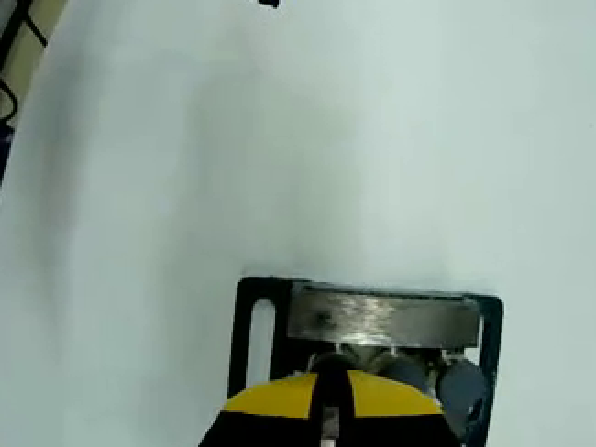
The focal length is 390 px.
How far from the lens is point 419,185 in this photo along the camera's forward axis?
0.200 metres

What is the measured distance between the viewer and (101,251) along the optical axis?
20.2 centimetres

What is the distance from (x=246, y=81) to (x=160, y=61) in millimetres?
61

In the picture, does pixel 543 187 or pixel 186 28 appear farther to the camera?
pixel 186 28

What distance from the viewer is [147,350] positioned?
192 millimetres

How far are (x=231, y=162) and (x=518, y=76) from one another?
7.36 inches

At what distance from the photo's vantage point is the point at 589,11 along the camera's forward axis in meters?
0.215

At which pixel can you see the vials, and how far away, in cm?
(461, 389), 12.4 cm

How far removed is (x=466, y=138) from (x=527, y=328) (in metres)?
0.115

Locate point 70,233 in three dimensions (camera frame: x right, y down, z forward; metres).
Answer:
(-0.136, 0.009, 0.204)

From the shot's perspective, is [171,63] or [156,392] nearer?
[156,392]

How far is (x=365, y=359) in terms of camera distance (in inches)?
5.60

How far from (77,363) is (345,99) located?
0.720 ft

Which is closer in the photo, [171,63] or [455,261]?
[455,261]

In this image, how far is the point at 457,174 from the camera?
7.88 inches

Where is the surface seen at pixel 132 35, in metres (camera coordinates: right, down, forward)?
(-0.114, -0.124, 0.224)

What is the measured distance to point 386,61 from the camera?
21.2 cm

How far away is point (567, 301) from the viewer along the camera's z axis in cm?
18.6
